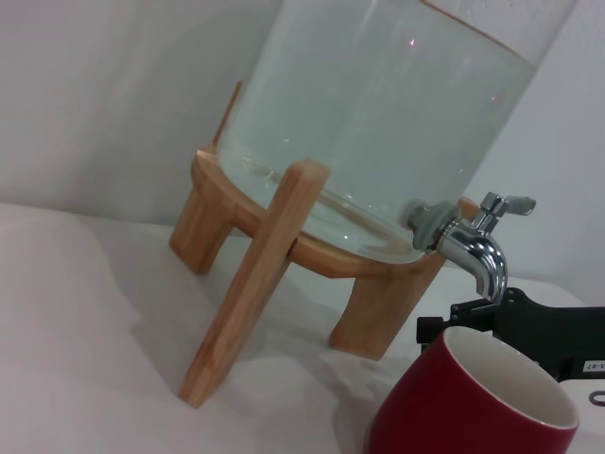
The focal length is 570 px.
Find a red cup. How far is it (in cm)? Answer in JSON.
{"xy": [474, 396], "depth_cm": 25.3}
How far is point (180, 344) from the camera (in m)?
0.326
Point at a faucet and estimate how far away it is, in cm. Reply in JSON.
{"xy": [465, 241], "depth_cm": 29.7}
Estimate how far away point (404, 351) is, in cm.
44.9
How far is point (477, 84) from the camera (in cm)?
27.9
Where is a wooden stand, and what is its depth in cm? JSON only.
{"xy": [388, 290], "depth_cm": 37.3}
